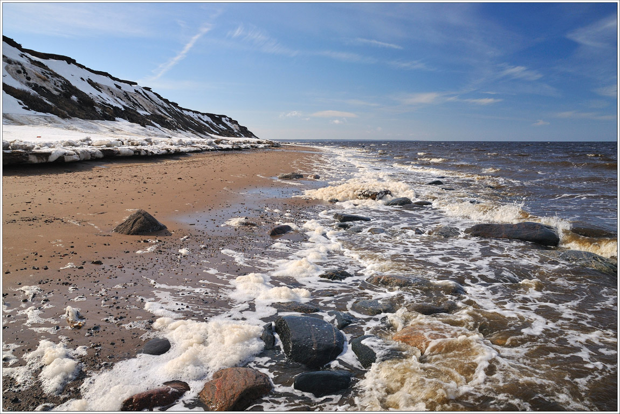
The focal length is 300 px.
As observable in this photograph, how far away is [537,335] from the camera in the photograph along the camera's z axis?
352 centimetres

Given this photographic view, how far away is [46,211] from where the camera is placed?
259 inches

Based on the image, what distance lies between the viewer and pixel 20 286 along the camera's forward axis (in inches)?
150

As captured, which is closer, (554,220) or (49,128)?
(554,220)

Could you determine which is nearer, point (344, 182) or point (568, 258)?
point (568, 258)

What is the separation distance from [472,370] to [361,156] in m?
34.5

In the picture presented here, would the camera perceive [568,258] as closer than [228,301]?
No

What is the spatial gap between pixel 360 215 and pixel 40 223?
24.2 ft

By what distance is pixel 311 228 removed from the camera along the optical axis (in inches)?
290

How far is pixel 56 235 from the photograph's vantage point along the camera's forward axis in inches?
212

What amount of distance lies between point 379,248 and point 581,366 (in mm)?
3561

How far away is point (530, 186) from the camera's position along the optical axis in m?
15.1

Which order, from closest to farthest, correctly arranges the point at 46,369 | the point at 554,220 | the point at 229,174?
1. the point at 46,369
2. the point at 554,220
3. the point at 229,174

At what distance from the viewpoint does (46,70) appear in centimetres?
3347

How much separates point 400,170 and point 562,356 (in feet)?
65.3

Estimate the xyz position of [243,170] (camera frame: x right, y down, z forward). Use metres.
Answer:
(-3.53, -1.94, 16.03)

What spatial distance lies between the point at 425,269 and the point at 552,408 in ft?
9.12

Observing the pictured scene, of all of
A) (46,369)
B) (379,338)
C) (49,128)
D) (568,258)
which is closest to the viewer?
(46,369)

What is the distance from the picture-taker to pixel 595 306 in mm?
4254

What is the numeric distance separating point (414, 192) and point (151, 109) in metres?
49.7

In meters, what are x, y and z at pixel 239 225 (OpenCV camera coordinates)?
(-1.66, 0.43, 7.10)

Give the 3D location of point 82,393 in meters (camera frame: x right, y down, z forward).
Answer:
(-1.84, 1.51, 2.45)

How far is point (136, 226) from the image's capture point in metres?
5.93
